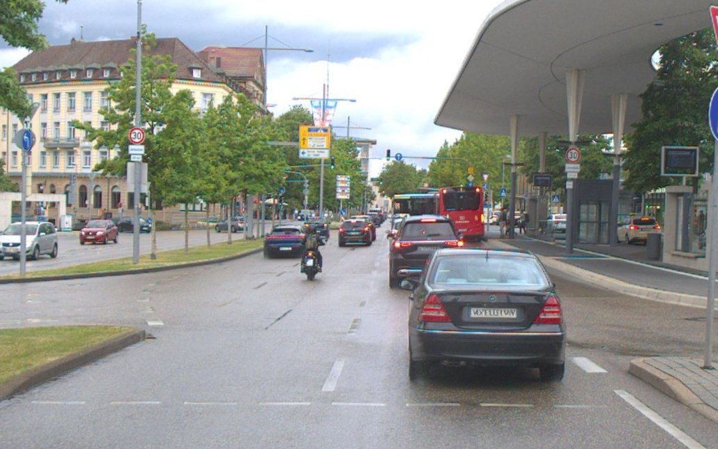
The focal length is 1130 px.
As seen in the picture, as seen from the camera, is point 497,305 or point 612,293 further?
point 612,293

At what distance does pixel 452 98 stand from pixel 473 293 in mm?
55467

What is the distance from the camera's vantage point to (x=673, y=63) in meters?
39.7

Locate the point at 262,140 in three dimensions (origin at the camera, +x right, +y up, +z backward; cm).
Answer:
(-586, 486, -6840)

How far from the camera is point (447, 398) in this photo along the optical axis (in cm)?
1057

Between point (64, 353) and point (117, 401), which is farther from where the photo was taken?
point (64, 353)

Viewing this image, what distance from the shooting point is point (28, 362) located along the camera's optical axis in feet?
40.6

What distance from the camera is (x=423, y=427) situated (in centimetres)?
908

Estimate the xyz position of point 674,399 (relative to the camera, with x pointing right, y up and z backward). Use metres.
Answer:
(2.94, -1.56, -10.41)

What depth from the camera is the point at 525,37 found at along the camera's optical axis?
130 feet

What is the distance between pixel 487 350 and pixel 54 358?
5.07 m

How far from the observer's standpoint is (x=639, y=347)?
1493 cm

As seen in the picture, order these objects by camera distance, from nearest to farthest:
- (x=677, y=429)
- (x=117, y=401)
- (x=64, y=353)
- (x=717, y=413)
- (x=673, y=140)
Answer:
(x=677, y=429) < (x=717, y=413) < (x=117, y=401) < (x=64, y=353) < (x=673, y=140)

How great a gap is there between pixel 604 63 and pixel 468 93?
53.0 feet

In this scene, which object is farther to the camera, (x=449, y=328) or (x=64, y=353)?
(x=64, y=353)

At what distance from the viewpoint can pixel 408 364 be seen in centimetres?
1320

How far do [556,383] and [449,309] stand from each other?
4.67 ft

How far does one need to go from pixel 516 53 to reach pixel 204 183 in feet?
49.6

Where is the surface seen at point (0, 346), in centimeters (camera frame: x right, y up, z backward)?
(-439, -143, -1382)

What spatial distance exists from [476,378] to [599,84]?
4171 cm

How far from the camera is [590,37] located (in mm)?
38038

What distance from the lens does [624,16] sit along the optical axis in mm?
33899

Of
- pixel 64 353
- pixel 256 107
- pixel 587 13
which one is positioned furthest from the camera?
pixel 256 107
